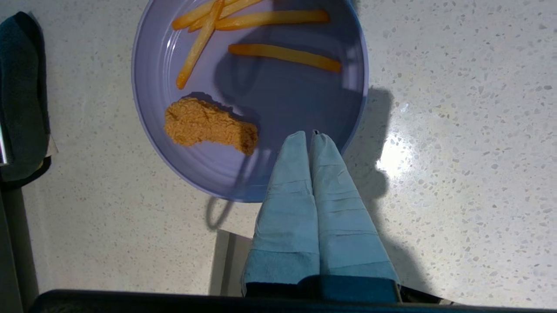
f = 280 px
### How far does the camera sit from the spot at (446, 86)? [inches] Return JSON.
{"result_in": 8.3}

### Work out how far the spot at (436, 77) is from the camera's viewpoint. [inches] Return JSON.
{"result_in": 8.4}

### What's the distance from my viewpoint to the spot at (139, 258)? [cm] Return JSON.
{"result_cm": 31.6}

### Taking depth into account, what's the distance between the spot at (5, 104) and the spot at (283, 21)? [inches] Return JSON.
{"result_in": 11.5}

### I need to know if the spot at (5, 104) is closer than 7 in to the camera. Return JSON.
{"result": false}

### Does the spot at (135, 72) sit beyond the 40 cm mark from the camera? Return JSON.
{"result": false}

